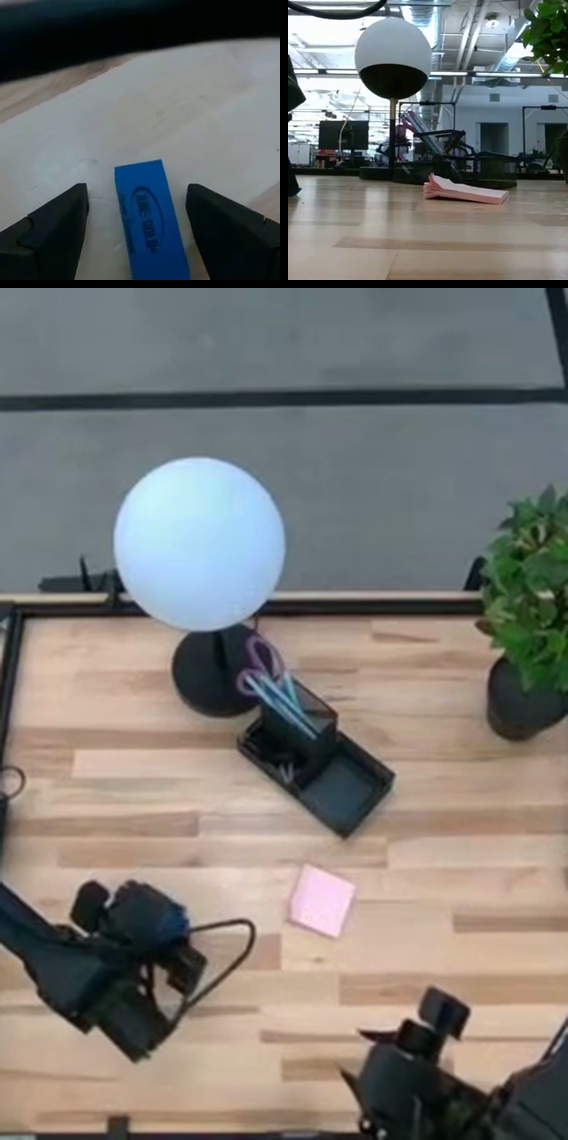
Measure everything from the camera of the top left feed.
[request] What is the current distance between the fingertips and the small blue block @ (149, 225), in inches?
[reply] 0.7
